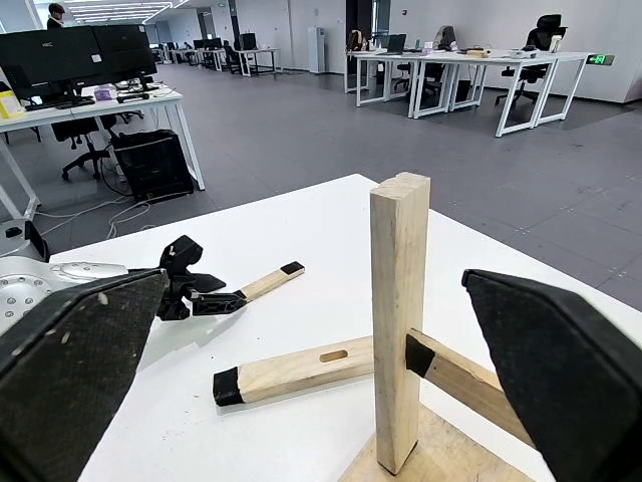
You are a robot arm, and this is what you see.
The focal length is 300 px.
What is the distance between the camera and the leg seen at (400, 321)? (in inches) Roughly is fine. approximately 7 inches
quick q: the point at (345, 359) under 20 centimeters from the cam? no
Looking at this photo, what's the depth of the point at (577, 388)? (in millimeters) approximately 55 millimeters
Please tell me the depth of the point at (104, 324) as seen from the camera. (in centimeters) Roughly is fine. approximately 7 centimeters
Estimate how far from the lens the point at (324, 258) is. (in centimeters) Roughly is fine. approximately 51 centimeters
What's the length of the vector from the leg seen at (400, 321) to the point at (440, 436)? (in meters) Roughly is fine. approximately 0.14 meters
